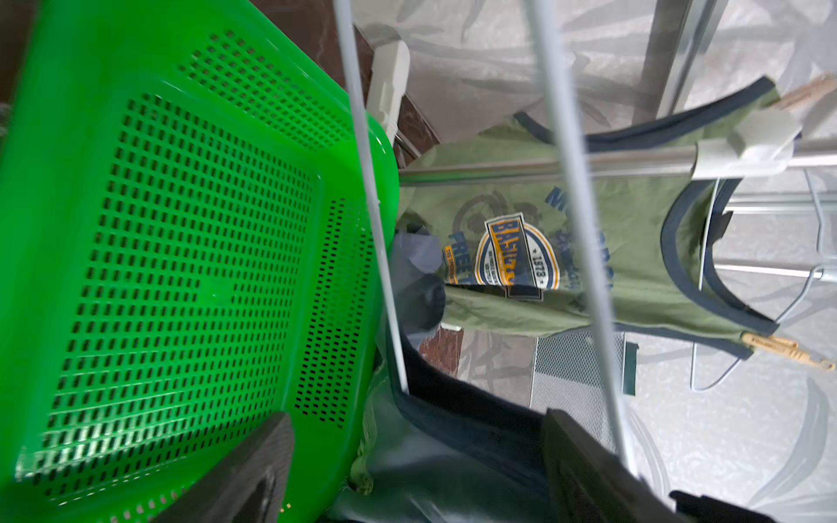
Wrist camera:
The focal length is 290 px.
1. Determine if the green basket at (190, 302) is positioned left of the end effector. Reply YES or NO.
YES
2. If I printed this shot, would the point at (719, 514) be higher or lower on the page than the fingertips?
lower
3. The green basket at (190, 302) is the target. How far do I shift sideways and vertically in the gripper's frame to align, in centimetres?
left: 19.8 and down: 5.8
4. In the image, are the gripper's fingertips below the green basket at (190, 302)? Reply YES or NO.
YES
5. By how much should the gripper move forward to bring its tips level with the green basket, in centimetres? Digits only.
15.1
